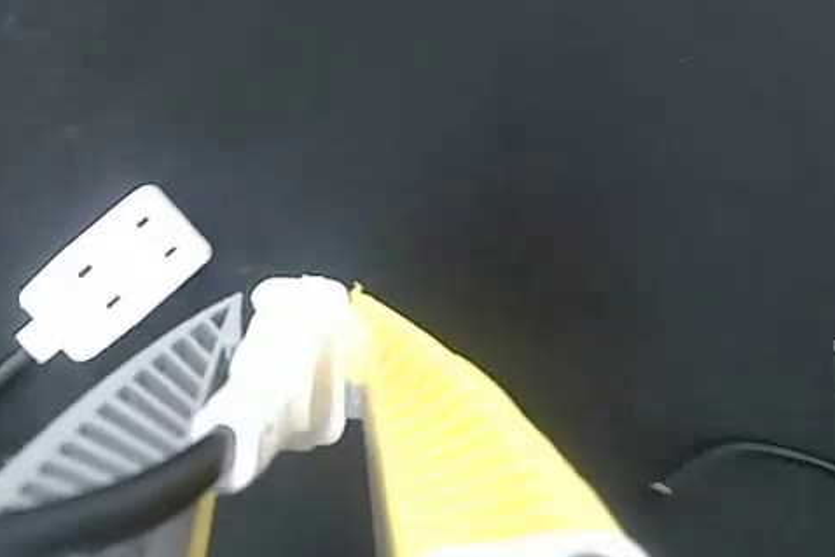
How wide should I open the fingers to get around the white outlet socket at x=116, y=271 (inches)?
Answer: 1.2 inches.
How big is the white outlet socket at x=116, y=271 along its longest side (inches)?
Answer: 2.4 inches.
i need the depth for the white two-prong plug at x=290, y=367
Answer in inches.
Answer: 4.4 inches.
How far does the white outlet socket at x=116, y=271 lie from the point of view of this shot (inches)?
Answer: 9.5 inches.
